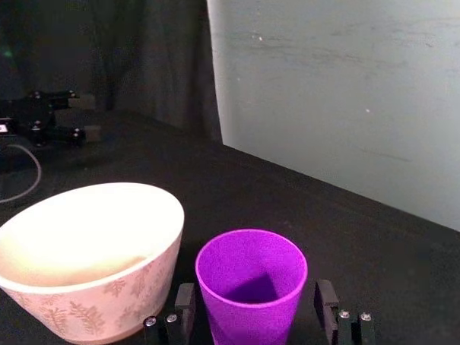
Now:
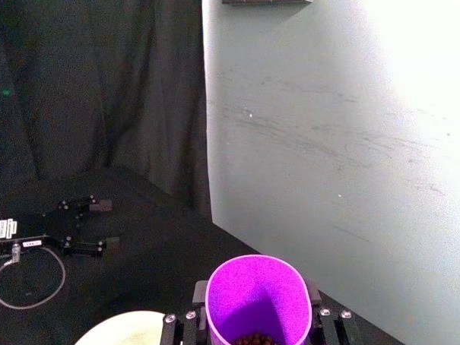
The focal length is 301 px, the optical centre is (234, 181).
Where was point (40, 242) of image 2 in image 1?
[5, 128]
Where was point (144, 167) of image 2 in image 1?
[150, 112]
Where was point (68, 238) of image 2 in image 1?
[37, 122]
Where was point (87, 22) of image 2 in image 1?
out of view
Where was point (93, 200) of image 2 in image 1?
[72, 94]
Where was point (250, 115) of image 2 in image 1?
[260, 39]
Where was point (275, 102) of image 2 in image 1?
[287, 15]
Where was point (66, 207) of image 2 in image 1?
[38, 97]
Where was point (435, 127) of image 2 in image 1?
out of view
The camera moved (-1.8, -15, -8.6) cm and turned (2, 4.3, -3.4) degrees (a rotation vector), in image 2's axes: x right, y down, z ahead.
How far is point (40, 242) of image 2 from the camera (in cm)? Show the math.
Match in image 1: (5, 128)
Lens distortion: small
Corrected for the turn = (5, 128) rotated by (-2, -4.3, 3.4) degrees = (-28, 121)
Shift in y = 121 − 242 = -121 px
Pixels from centre = 121 − 181 = -60 px
Depth = (focal length × move down − pixels from centre × move ahead) ÷ shift = (301 × (-15) − (-60) × (-8.6)) ÷ (-121) = (-4515 − 516) ÷ (-121) = -5031 ÷ (-121) = 41.6 cm
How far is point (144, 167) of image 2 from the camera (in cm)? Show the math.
Match in image 1: (150, 112)
Lens distortion: small
Corrected for the turn = (150, 112) rotated by (-2, -4.3, 3.4) degrees = (130, 116)
Shift in y = 116 − 167 = -51 px
Pixels from centre = 116 − 181 = -65 px
Depth = (focal length × move down − pixels from centre × move ahead) ÷ shift = (301 × (-15) − (-65) × (-8.6)) ÷ (-51) = (-4515 − 559) ÷ (-51) = -5074 ÷ (-51) = 99.5 cm
